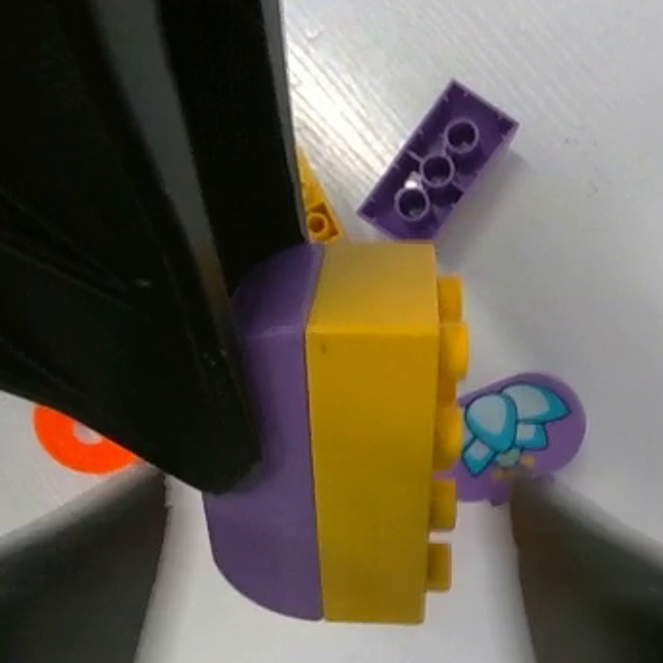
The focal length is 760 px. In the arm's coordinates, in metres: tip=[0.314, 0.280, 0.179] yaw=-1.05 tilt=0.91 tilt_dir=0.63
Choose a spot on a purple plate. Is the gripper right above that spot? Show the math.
Purple plate: at (441, 162)
Where the gripper would land: (336, 480)
Offset right in the image ≈ 0.014 m
Offset up in the image ≈ 0.109 m
Image right, in the arm's axes = (cos(yaw), sin(yaw)) = (cos(-1.05), sin(-1.05)) = (0.498, -0.867)
Image up, in the arm's axes = (-sin(yaw), cos(yaw)) = (0.867, 0.498)
Move = offset right · image right + offset up · image up = 0.014 · (0.498, -0.867) + 0.109 · (0.867, 0.498) = (0.101, 0.042) m
Target = tip + move = (0.314, 0.280) + (0.101, 0.042) = (0.415, 0.322) m
Length of the move = √(0.101² + 0.042²) = 0.109 m
Lined up (within 0.02 m)? 0.109 ≥ 0.02, so no
